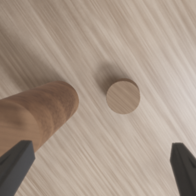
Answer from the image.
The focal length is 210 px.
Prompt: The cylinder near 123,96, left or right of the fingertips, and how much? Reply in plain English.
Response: Looks like 1.1 centimeters to the right.

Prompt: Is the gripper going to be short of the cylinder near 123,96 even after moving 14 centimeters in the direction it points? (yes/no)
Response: no

